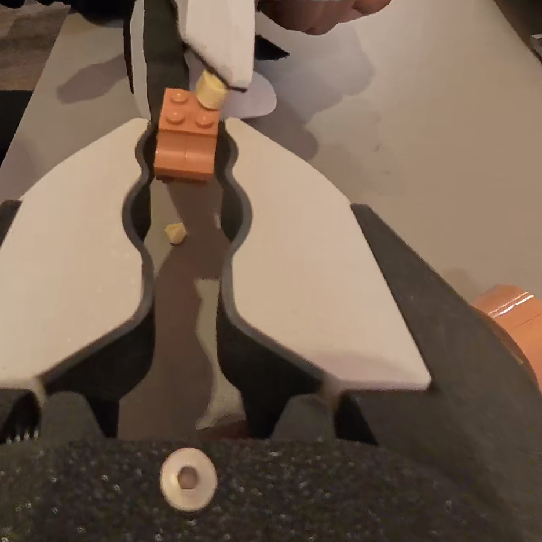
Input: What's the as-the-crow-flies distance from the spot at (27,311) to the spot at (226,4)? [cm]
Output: About 9 cm
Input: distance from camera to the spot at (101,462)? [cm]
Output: About 5 cm
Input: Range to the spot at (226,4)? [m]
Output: About 0.11 m
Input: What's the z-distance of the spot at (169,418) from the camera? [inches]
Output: About 8 in
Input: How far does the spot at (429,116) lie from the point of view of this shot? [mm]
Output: About 251 mm
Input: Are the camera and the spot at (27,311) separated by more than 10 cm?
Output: No
